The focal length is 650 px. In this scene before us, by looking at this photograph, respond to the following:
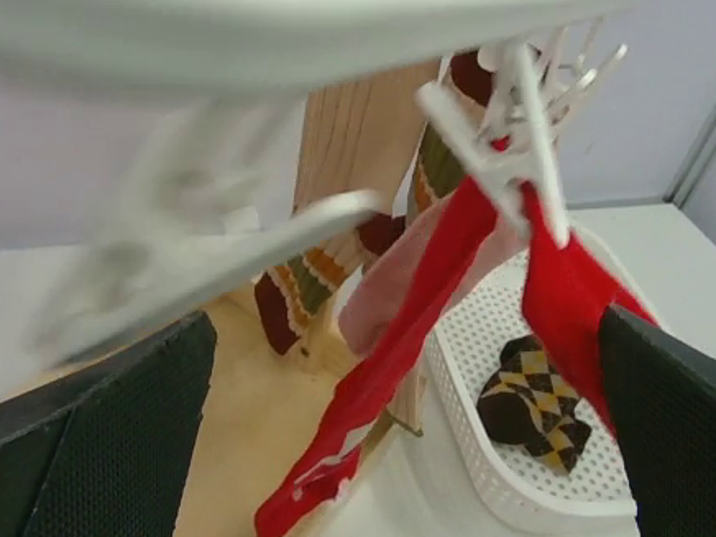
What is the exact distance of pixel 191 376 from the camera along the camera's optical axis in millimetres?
138

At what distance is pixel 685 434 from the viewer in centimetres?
10.0

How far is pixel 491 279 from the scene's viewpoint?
74.7cm

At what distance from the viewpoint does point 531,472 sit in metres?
0.56

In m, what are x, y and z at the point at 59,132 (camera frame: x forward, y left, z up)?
(0.618, 0.279, 0.129)

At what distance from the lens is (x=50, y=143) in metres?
0.62

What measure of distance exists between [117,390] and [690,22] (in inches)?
34.28

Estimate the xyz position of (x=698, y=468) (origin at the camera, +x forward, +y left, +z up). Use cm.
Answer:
(9.6, -5.3, -3.1)

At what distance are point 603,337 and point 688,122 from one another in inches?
35.20

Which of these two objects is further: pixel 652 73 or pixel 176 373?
pixel 652 73

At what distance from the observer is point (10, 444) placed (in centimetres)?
8.1

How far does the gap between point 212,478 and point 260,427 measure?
0.192 ft

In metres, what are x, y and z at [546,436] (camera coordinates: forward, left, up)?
(0.566, -0.168, -0.149)

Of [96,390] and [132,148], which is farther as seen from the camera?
[132,148]

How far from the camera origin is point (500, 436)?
0.57m

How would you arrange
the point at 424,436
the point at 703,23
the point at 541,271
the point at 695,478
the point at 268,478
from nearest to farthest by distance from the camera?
the point at 695,478 < the point at 541,271 < the point at 268,478 < the point at 424,436 < the point at 703,23

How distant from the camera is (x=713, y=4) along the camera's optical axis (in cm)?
75.9

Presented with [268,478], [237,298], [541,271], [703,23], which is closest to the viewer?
[541,271]

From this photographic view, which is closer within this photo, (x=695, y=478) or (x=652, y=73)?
(x=695, y=478)

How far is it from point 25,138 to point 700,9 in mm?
779

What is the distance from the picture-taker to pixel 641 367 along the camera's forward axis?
0.12 metres

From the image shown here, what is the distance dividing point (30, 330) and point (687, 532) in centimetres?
60.8

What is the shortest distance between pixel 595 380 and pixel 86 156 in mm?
605
